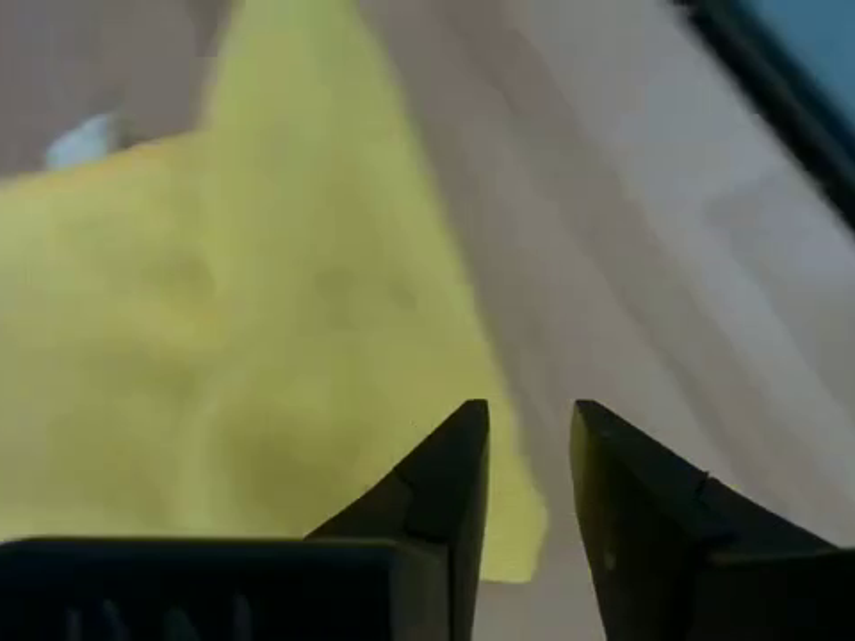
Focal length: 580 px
Seen from the wrist camera, the yellow cloth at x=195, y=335 is offset from the fingertips by 0.100 m to the left.
The along-axis distance from the fingertips to the yellow cloth works out to 0.074 m.
